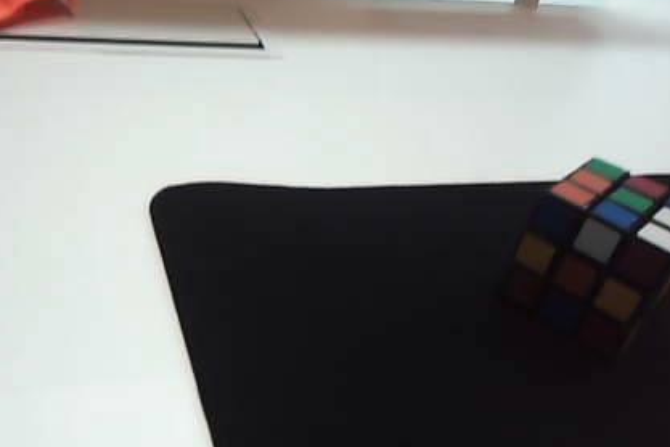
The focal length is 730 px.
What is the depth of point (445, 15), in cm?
69.7
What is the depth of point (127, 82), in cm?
49.5
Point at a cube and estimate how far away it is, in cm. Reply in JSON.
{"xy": [609, 238], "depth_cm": 29.8}
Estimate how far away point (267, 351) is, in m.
0.299
